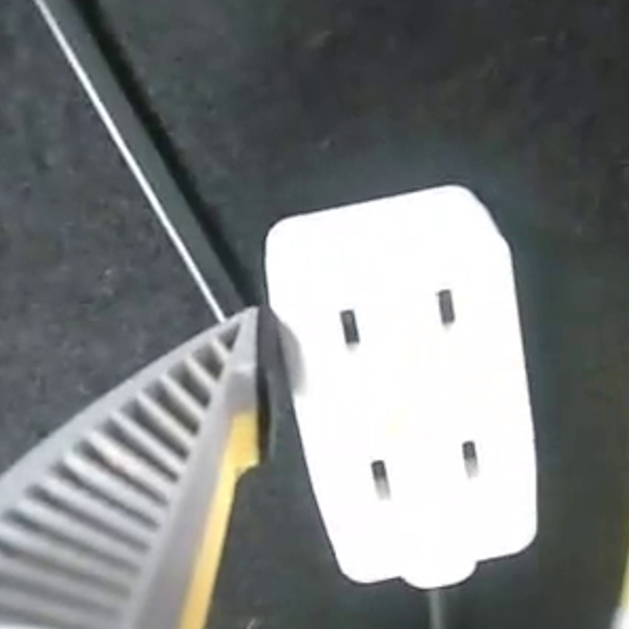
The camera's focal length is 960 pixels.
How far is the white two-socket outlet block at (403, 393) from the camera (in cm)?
12.0
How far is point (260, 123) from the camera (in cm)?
13.3
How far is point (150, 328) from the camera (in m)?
0.140
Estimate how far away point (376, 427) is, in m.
0.123
